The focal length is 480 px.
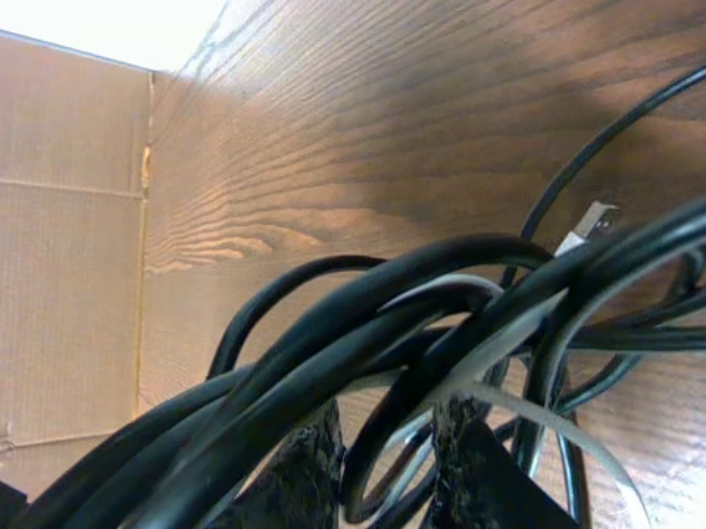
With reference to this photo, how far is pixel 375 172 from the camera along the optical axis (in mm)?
260

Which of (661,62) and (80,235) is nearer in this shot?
(661,62)

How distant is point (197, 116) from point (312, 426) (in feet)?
1.826

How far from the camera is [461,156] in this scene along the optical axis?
0.678ft

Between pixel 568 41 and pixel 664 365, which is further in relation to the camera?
pixel 568 41

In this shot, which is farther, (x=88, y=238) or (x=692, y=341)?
(x=88, y=238)

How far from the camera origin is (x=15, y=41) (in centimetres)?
69.0

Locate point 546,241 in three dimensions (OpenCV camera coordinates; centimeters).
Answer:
(7.0, -0.8, 16.9)

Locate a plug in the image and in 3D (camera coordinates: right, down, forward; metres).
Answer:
(589,224), at (0.079, -0.013, 0.155)

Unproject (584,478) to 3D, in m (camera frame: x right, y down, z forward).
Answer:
(0.075, 0.069, 0.150)

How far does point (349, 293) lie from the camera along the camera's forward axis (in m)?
0.086

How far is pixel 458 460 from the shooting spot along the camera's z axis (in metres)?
0.071

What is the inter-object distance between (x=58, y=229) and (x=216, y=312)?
0.401 meters

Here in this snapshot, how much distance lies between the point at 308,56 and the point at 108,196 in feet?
1.775

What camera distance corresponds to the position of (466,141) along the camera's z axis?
20.4 centimetres

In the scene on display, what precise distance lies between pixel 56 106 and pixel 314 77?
22.61 inches

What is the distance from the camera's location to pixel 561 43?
0.168 m

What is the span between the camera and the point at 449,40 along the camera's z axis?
21.7cm
